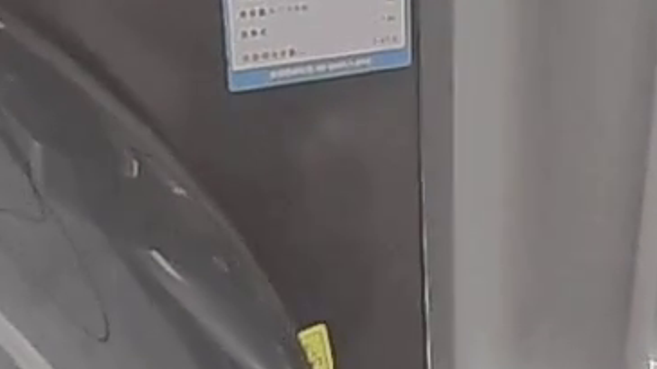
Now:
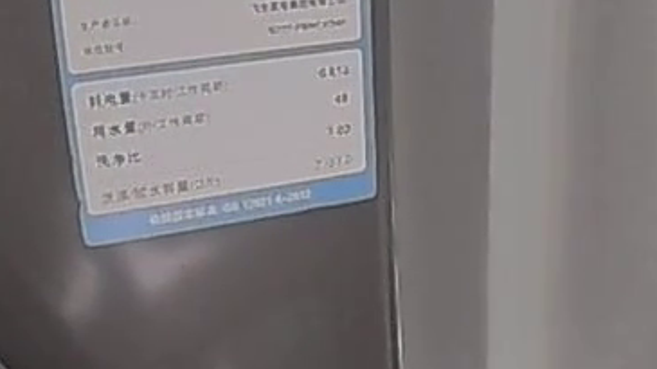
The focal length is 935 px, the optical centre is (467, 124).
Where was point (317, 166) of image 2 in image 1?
[375, 42]
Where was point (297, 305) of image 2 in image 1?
[362, 146]
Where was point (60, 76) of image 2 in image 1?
out of view
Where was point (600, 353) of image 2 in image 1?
[549, 292]
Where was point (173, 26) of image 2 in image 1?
out of view
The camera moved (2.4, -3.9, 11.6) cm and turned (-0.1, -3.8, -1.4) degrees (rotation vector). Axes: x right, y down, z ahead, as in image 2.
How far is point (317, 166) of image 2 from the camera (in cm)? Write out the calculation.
Same point in image 1: (375, 42)
Lens distortion: small
Without the rotation = (375, 42) rotated by (0.1, 3.8, 1.4) degrees = (439, 39)
Disparity in y = 39 - 166 = -127 px
Pixels from centre = 39 - 124 = -85 px
Depth = (focal length * move down - pixels from centre * move ahead) / disparity = (935 * (-3.9) - (-85) * 11.6) / (-127) = (-3646.5 - (-986)) / (-127) = -2660.5 / (-127) = 20.9 cm
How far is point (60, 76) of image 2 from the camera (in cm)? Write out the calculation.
Same point in image 1: out of view, so can't triangulate
Depth ≈ 17.9 cm
